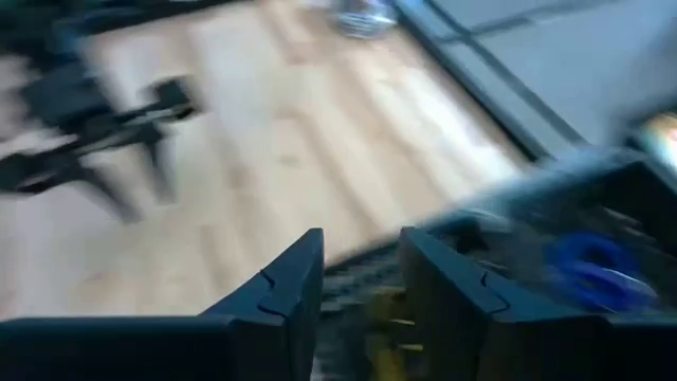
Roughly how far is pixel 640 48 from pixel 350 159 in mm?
2481

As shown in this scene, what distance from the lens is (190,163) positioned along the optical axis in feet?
1.43

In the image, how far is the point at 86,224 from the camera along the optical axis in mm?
388

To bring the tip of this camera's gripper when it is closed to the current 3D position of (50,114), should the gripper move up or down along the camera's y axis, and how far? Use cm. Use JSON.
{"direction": "up", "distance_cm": 7.9}

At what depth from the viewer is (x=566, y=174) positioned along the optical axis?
210mm

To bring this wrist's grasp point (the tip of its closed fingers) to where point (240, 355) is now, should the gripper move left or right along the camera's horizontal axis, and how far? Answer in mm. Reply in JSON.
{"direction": "left", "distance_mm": 22}

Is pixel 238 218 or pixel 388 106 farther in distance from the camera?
pixel 388 106

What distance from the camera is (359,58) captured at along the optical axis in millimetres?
543

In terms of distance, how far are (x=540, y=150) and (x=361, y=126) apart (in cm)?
23.4

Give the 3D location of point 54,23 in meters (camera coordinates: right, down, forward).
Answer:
(-0.238, -0.140, 0.288)

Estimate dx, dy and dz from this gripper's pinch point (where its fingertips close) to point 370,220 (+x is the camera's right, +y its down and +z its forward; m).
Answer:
(0.029, 0.017, 0.300)

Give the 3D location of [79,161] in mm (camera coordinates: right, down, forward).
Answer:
(-233, -27, 309)

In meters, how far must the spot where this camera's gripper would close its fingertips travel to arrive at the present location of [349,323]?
0.09

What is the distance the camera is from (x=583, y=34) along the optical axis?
6.731 feet

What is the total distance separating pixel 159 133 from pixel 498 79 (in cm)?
189.9

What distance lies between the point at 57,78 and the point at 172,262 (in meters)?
0.20

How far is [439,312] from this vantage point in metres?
0.08

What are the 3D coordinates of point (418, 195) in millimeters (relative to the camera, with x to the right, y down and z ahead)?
(101, 6, 429)

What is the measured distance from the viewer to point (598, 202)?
239 mm

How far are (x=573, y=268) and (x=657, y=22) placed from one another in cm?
288.3

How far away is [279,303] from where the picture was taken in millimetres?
63

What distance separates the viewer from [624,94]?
1808 millimetres

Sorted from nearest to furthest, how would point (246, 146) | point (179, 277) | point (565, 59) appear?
point (179, 277) < point (246, 146) < point (565, 59)

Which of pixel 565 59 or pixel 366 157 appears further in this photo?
pixel 565 59

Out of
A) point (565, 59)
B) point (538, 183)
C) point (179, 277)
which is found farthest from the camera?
point (565, 59)

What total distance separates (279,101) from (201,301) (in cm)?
28.4

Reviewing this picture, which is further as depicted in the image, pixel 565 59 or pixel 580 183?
pixel 565 59
